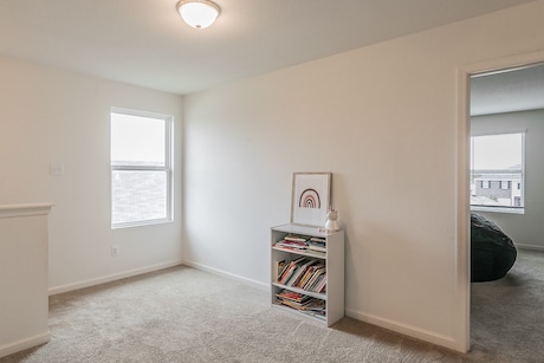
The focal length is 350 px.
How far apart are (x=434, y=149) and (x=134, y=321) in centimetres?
282

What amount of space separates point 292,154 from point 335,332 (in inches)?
66.9

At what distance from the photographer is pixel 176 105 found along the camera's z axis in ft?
15.2

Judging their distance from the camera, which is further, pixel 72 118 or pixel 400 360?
pixel 72 118

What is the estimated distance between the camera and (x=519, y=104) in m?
5.45

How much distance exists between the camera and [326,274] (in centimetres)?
292

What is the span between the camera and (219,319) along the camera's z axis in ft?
9.86

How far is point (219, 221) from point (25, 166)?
2138 millimetres

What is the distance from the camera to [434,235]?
270 centimetres

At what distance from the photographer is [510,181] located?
623 cm

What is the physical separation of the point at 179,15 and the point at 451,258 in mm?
2625

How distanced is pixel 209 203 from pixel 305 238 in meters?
1.62

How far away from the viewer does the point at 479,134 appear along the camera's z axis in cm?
646

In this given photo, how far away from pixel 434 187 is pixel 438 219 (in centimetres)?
24

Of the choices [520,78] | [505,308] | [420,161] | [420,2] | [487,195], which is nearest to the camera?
[420,2]

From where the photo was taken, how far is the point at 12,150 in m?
3.22

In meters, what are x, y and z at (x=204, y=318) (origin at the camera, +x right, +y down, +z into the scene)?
(-0.60, 1.20, 3.02)

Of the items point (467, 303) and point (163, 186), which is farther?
point (163, 186)

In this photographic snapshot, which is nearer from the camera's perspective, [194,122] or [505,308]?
[505,308]

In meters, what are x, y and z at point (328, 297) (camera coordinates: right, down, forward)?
(0.46, 0.97, 2.93)

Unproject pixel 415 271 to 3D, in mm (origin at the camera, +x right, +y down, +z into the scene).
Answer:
(1124, 706, 2787)

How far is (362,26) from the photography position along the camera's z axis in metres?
2.61

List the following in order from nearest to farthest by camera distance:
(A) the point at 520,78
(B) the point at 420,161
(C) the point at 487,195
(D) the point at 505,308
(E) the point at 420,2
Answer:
(E) the point at 420,2 → (B) the point at 420,161 → (D) the point at 505,308 → (A) the point at 520,78 → (C) the point at 487,195
